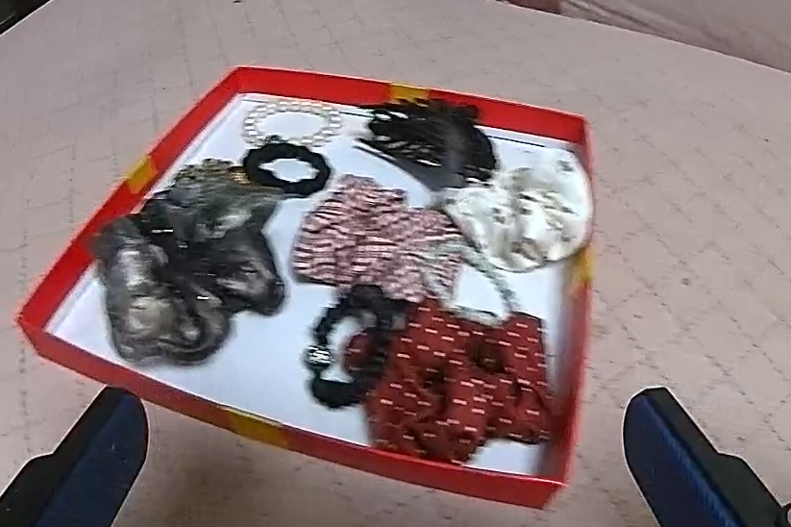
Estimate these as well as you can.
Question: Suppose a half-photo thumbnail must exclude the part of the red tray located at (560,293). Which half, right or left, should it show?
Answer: left

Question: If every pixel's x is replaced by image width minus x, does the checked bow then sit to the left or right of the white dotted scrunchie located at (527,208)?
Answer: right

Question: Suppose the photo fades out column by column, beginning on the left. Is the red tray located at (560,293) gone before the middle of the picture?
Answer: no

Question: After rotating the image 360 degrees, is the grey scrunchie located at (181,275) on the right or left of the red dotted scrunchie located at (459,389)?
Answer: left

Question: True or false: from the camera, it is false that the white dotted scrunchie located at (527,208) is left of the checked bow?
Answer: true

